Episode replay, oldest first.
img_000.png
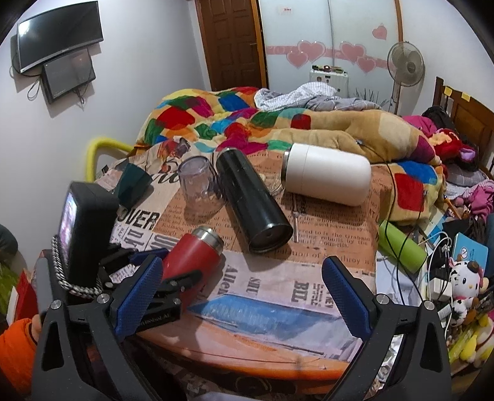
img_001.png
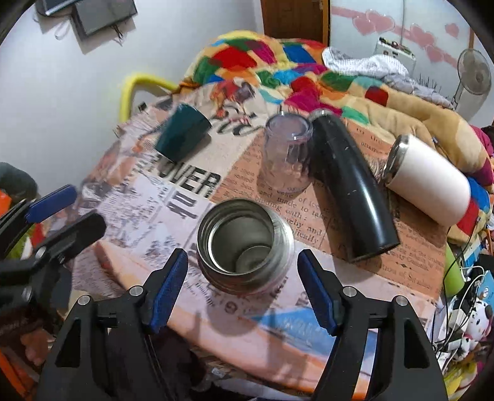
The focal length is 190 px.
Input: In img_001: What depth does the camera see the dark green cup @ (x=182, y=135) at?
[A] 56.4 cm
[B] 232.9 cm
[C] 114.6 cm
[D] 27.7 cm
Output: D
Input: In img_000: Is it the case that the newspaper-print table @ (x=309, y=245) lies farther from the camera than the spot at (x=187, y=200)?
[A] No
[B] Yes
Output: A
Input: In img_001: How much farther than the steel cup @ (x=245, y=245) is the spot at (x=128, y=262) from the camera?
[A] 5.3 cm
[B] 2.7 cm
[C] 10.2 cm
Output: C
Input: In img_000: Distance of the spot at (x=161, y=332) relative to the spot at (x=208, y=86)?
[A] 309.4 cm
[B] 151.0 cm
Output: A
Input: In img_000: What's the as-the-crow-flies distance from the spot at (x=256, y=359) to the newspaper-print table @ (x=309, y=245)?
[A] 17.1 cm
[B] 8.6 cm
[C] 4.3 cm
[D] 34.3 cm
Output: A
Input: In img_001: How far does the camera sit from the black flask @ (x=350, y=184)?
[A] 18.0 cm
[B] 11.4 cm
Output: A
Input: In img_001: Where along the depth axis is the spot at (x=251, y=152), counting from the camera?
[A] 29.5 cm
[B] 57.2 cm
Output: A
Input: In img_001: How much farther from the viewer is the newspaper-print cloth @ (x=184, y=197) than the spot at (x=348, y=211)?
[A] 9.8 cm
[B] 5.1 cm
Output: A
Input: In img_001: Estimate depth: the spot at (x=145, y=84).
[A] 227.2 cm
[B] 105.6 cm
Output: B
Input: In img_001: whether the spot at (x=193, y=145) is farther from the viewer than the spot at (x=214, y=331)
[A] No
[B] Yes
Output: B
